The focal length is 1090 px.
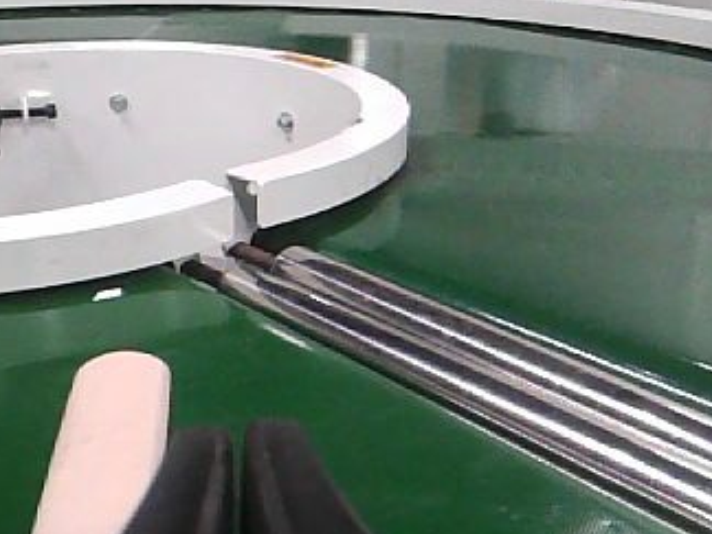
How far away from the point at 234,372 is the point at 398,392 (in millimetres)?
82

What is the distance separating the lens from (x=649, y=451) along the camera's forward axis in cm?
48.7

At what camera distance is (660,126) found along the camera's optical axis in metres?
1.01

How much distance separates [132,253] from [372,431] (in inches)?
8.42

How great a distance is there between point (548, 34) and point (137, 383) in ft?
3.75

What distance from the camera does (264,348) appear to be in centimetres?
56.6

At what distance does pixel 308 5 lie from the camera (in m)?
1.64

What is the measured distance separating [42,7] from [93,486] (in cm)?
145.2

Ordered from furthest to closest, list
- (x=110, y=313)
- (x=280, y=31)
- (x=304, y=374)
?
(x=280, y=31) > (x=110, y=313) > (x=304, y=374)

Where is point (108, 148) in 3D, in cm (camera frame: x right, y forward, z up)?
(-26.4, 114.0, 12.7)

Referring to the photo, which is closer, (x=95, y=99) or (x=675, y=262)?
(x=675, y=262)

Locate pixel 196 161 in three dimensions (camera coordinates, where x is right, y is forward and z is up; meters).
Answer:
(-0.166, 1.125, 0.111)

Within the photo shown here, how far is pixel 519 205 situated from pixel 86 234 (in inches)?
12.87

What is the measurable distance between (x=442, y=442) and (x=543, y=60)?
2.894 ft

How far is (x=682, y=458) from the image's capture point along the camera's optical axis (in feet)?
1.58

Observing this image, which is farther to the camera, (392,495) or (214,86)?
(214,86)

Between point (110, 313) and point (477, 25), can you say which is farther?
point (477, 25)

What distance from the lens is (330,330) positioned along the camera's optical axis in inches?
23.17

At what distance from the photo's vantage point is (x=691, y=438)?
1.634 feet

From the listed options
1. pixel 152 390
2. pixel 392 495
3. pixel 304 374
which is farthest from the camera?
pixel 304 374

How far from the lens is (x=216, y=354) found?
55.6 centimetres

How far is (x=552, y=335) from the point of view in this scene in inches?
23.52

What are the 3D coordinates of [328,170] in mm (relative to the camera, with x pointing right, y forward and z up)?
(-19, 735, 66)
